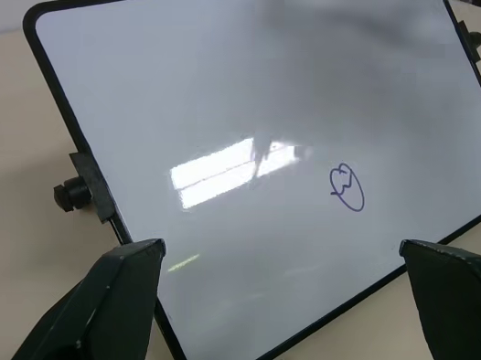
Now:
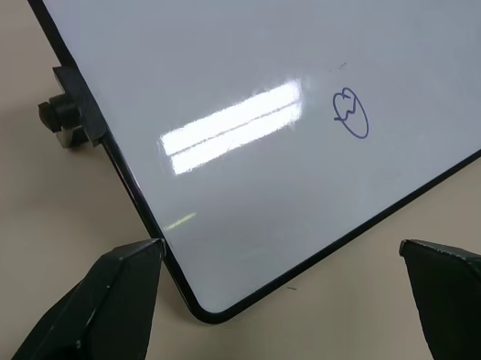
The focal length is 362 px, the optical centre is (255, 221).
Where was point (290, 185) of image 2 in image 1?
[287, 258]
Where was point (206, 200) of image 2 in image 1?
[205, 274]
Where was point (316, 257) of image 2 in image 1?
[311, 329]
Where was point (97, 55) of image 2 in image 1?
[110, 139]
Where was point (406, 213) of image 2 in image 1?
[402, 282]
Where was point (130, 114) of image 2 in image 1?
[137, 193]
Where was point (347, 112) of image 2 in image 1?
[344, 187]
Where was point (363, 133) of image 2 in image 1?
[358, 206]
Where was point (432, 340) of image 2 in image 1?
on the gripper
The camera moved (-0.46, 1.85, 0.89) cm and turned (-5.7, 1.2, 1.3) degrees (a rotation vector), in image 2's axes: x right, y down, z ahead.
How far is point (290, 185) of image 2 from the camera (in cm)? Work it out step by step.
Same point in image 1: (287, 258)
Lens distortion: small
Without the rotation = (287, 258) rotated by (5.7, -1.2, -1.3) degrees = (280, 221)
Shift in y = 221 - 185 = 36 px
Pixels from centre = 221 - 221 = 0 px
Depth = (focal length * move down - pixels from centre * move ahead) / shift = (362 * 1.85 - 0 * 0.89) / 36 = (669.7 - 0) / 36 = 669.7 / 36 = 18.6 cm
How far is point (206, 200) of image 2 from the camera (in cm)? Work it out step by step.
Same point in image 1: (205, 274)
Lens distortion: small
Without the rotation = (205, 274) rotated by (5.7, -1.2, -1.3) degrees = (199, 239)
Shift in y = 239 - 200 = 39 px
Pixels from centre = 239 - 221 = 18 px
Depth = (focal length * move down - pixels from centre * move ahead) / shift = (362 * 1.85 - 18 * 0.89) / 39 = (669.7 - 16.02) / 39 = 653.68 / 39 = 16.8 cm
